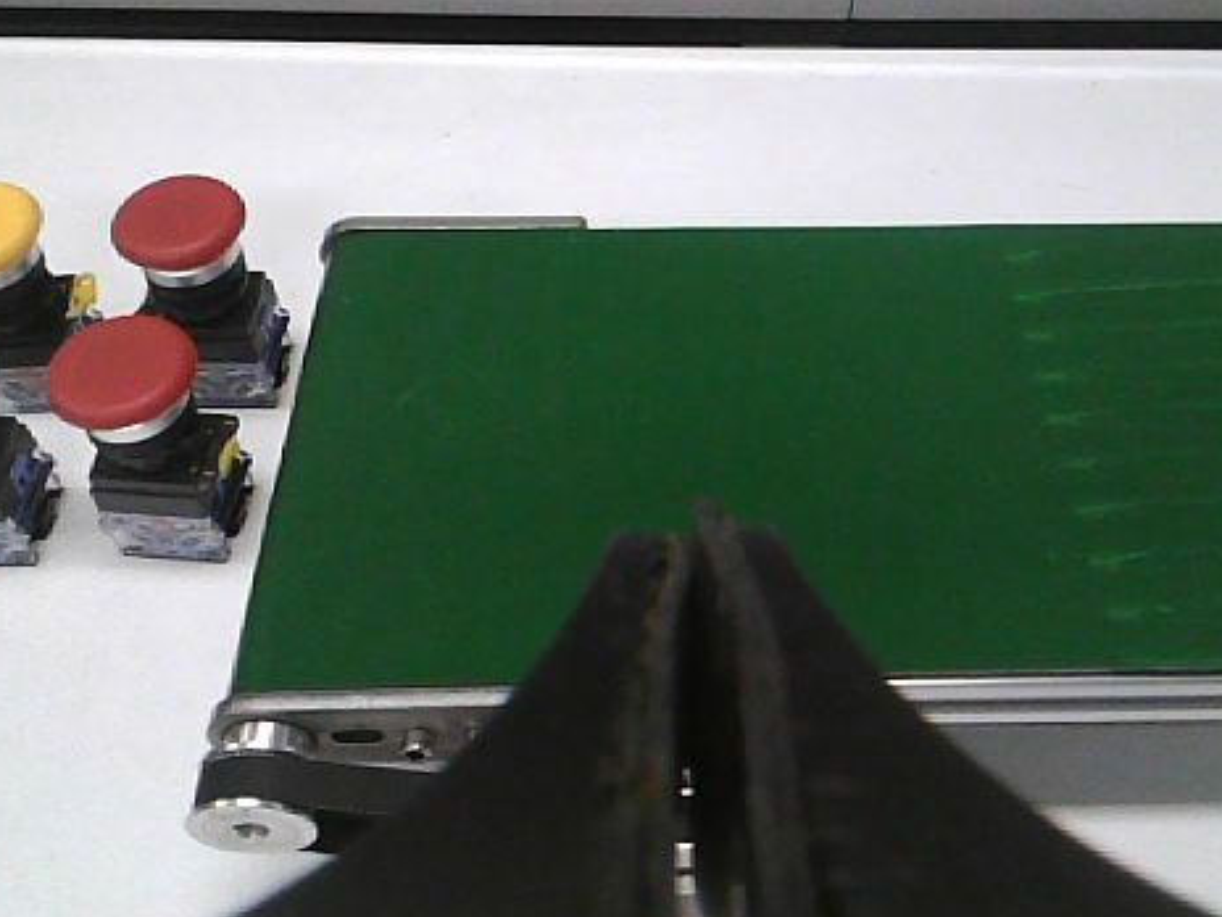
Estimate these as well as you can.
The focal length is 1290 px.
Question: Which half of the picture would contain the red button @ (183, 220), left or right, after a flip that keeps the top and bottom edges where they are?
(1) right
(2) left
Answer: 1

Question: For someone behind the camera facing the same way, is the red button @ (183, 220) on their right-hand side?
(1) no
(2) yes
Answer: 1

